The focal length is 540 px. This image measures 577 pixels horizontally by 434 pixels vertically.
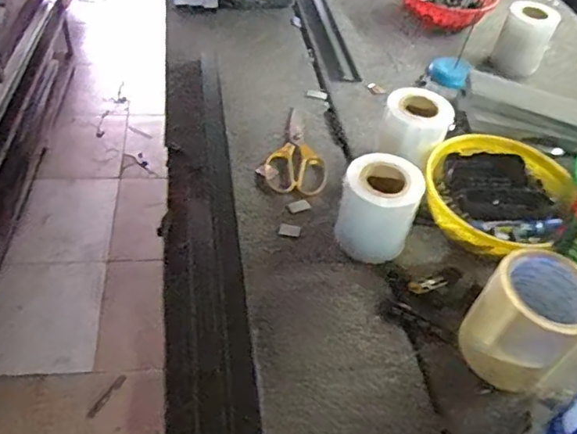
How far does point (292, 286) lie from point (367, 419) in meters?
0.160

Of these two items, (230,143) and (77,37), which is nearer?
(230,143)

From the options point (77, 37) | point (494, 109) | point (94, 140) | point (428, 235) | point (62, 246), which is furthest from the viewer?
point (77, 37)

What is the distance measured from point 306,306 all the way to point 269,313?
0.143ft

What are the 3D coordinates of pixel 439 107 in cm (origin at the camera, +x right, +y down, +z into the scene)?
(19.7, -14.3, 69.8)

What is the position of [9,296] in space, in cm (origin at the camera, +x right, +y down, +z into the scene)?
(-85.2, 24.3, 163.5)

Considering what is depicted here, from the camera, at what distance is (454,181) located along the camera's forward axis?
70.8 cm

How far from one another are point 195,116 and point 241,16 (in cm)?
32.4

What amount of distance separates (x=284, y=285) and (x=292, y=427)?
0.156 metres

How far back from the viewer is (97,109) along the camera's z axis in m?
2.262

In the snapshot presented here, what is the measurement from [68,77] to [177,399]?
2256 millimetres

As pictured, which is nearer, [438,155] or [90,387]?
[438,155]

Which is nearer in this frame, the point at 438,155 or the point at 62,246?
the point at 438,155

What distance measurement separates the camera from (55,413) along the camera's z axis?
1.481 m

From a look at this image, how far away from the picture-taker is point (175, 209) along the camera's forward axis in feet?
2.174

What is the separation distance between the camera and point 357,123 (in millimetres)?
821

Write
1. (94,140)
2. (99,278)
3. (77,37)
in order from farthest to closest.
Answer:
(77,37) → (94,140) → (99,278)

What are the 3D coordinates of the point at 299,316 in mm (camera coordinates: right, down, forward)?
(12, 107, 586)

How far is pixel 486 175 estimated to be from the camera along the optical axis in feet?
2.332

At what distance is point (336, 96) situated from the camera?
2.839ft

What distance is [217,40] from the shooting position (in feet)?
3.069

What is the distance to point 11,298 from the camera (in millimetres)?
1630

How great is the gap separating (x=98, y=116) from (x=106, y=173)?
0.830 ft
